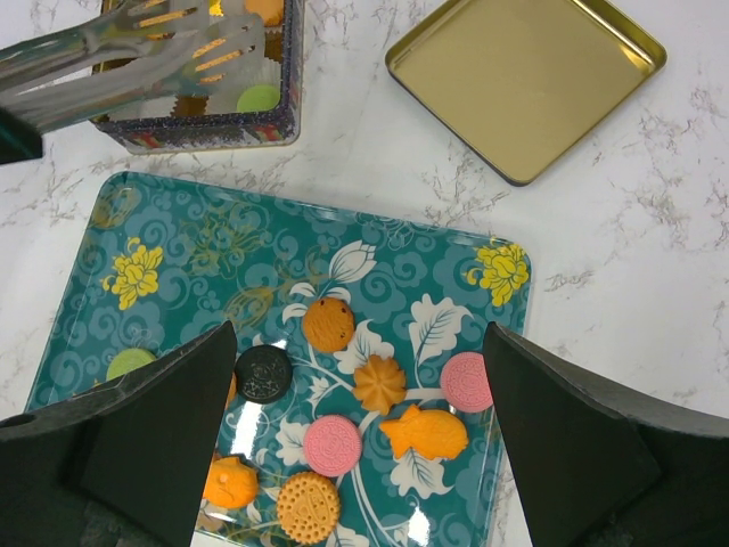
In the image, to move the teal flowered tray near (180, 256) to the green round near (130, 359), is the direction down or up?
down
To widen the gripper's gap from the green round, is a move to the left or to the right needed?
right
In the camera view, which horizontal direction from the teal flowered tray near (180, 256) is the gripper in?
right
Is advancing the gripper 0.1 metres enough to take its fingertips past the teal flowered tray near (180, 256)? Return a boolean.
false
